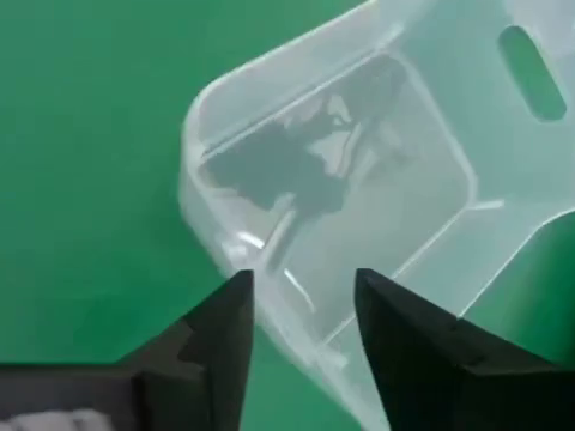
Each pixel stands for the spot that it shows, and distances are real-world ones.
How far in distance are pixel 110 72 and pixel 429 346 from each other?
0.188 metres

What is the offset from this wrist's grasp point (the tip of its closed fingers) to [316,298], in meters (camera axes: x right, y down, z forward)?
(0.011, 0.026, 0.104)

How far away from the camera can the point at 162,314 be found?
0.592ft

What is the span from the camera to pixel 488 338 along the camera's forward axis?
68mm

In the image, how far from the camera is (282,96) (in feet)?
0.706

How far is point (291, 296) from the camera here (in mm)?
208

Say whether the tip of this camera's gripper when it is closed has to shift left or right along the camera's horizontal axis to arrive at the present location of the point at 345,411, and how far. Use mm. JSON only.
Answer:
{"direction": "right", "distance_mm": 27}

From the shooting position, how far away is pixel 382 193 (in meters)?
0.240

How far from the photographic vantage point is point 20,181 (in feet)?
0.543

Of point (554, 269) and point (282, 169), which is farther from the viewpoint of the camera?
point (554, 269)

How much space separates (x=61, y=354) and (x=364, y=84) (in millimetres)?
220

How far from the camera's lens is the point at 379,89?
249 millimetres

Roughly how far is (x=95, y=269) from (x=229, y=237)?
64mm

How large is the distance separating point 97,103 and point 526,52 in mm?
312

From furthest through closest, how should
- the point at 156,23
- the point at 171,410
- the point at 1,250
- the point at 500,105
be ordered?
the point at 500,105, the point at 156,23, the point at 1,250, the point at 171,410

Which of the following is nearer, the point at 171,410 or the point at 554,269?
the point at 171,410

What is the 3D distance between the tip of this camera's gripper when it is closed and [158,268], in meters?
0.100

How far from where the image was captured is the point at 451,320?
75 millimetres

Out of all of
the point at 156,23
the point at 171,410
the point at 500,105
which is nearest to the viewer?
the point at 171,410

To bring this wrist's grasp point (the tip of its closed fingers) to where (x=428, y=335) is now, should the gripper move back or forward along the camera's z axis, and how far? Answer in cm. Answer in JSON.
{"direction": "back", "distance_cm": 4.1}

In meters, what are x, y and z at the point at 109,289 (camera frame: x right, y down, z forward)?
(-0.082, 0.034, 0.173)

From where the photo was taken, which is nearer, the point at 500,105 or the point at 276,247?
the point at 276,247

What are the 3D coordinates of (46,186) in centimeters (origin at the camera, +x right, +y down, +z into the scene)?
(-11.0, -1.3, 16.9)

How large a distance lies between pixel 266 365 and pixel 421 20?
23.8 centimetres

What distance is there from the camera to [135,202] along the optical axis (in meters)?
0.184

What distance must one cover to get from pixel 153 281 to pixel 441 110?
0.711 feet

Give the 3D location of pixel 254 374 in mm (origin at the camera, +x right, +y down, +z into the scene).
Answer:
(-17, 79, 192)
